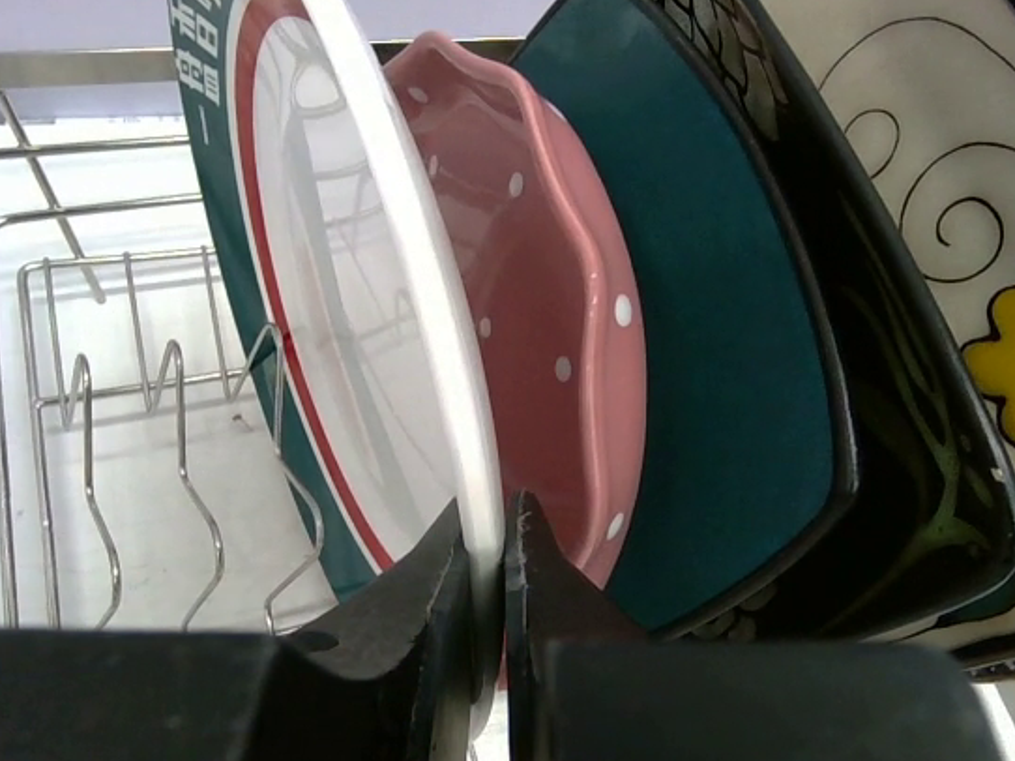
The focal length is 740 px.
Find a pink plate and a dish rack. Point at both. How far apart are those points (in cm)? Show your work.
Pink plate: at (523, 203), depth ≈ 16.3 cm
Dish rack: at (107, 469), depth ≈ 29.8 cm
Gap in the image plane ≈ 18.4 cm
Depth gap = 29.8 - 16.3 = 13.5 cm
Distance = √(gap in the image plane² + depth gap²) = √(18.4² + 13.5²) = 22.8 cm
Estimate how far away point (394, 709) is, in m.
0.068
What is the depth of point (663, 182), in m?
0.187
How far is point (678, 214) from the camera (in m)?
0.183
